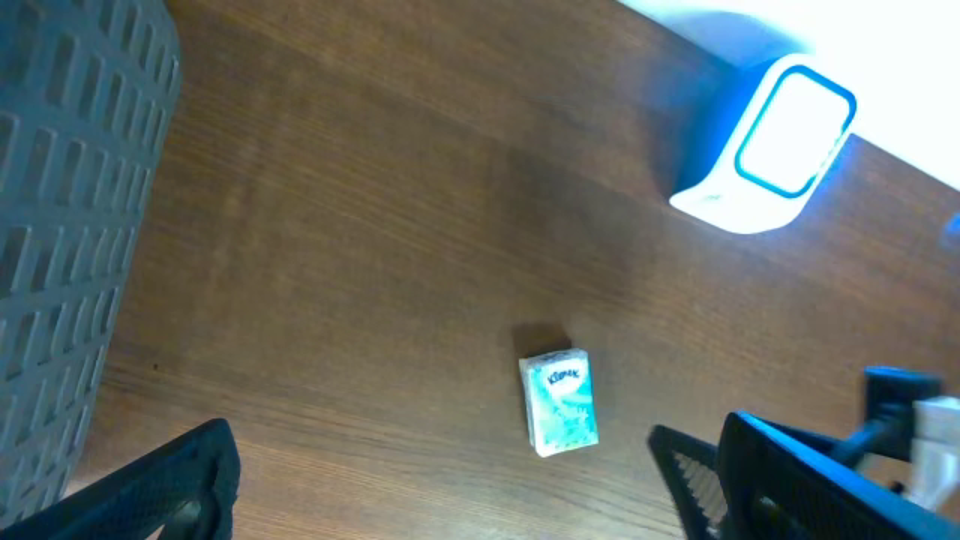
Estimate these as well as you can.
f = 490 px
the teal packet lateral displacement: 6 cm to the right
